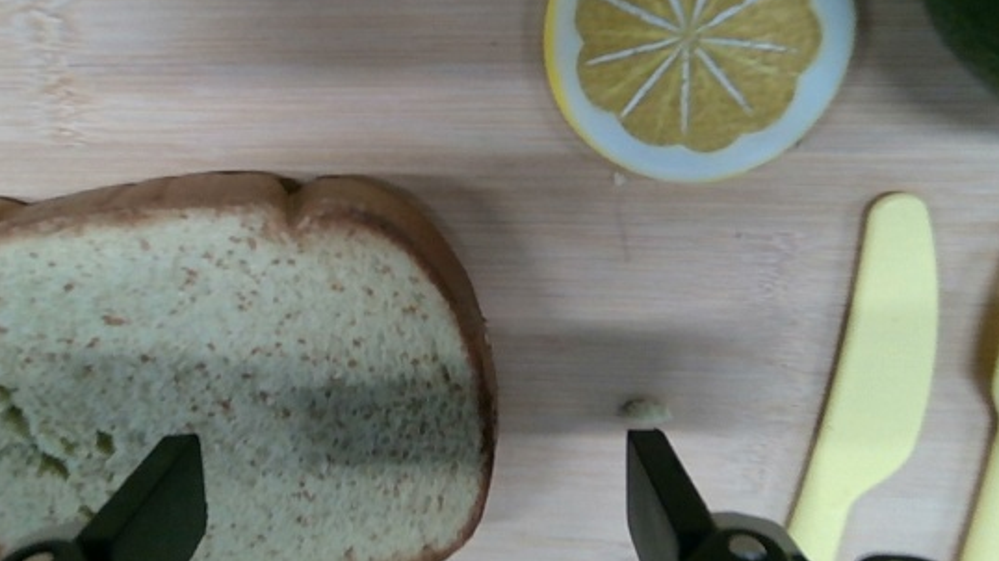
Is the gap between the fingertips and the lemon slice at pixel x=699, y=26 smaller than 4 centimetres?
no
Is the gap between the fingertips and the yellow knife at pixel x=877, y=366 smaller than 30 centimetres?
yes
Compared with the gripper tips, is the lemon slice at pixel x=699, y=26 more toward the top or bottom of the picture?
top
